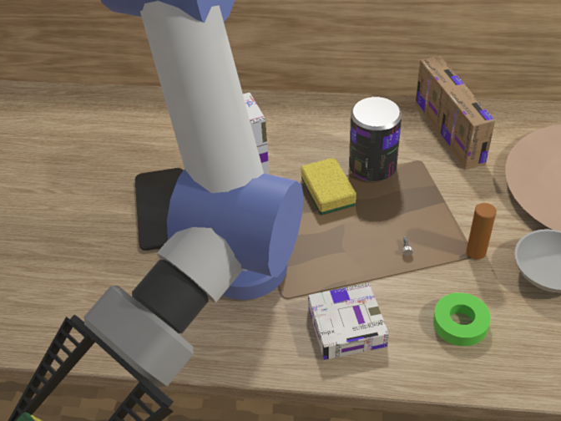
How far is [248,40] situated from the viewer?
143.3 centimetres

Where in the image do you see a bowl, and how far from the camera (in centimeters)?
[555, 261], 100.2 centimeters

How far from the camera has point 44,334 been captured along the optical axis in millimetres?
959

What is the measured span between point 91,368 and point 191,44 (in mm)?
489

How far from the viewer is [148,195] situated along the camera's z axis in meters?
1.117

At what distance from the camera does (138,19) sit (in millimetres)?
1428

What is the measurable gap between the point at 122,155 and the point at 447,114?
522mm

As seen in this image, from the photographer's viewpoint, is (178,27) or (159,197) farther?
(159,197)

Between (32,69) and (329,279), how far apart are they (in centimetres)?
89.1

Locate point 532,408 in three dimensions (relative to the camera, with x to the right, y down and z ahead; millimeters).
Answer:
(293, 230, 858)

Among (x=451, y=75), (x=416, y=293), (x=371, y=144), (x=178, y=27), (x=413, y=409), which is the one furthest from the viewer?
(x=451, y=75)

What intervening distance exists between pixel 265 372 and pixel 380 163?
0.367 meters

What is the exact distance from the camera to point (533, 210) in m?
1.052

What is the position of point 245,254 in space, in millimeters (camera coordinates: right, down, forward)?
(-30, 37, 617)

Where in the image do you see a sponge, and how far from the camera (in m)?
(328, 186), 1.084 m

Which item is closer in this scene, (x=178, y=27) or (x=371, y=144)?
(x=178, y=27)

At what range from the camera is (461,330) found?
0.913 m

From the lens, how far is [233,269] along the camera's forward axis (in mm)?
627

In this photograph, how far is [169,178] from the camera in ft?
3.746

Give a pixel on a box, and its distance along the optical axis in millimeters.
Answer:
[454,112], 1122 millimeters
